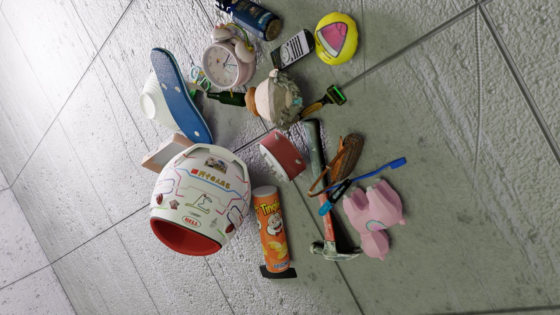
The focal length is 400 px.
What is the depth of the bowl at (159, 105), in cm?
111.1
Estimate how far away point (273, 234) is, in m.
0.968
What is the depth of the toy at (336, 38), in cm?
73.9
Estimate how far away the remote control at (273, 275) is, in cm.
107.9
